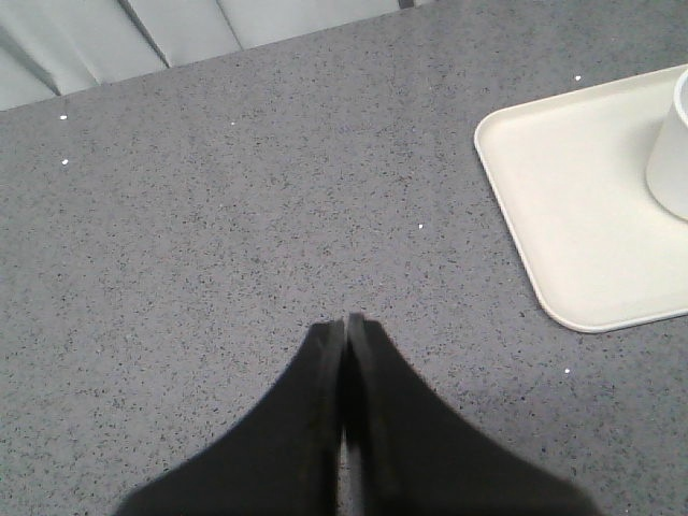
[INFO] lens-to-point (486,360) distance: 371 mm
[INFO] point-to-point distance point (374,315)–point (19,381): 296 mm
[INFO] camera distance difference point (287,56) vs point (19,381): 170 mm
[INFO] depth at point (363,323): 116 mm
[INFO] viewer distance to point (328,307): 418 mm
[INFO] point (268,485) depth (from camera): 60 mm
